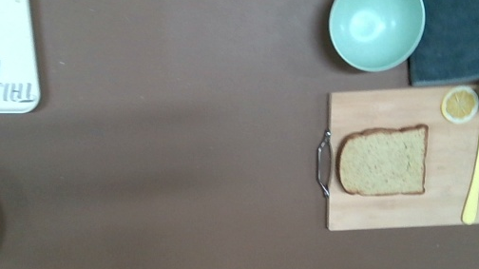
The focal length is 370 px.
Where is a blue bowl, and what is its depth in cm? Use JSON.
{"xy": [377, 13], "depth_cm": 54.4}
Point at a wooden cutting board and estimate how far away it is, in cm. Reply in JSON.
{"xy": [354, 111], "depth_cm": 58.3}
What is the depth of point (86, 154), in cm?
60.9
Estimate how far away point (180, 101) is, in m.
0.587
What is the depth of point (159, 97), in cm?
58.6
